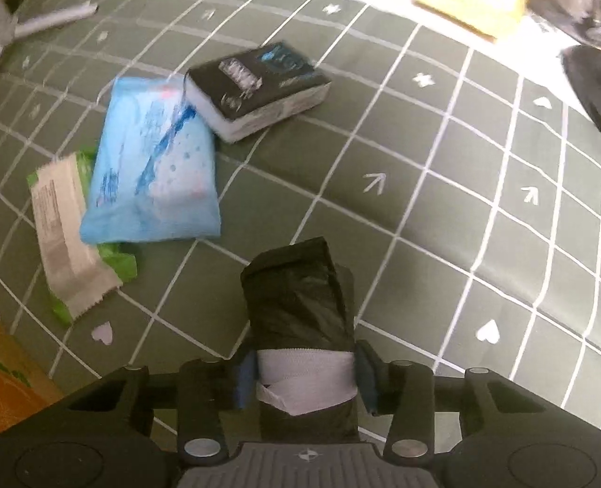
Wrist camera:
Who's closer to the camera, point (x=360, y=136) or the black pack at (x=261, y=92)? The black pack at (x=261, y=92).
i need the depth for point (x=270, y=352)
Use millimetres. 118 mm from the camera.
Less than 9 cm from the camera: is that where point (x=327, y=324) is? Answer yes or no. No
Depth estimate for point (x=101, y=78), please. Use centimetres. I'd estimate 23.8 cm.
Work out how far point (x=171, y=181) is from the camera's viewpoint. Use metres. 0.176 m or so.
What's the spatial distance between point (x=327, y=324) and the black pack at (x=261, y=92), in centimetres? Straight line: 13.0 cm.
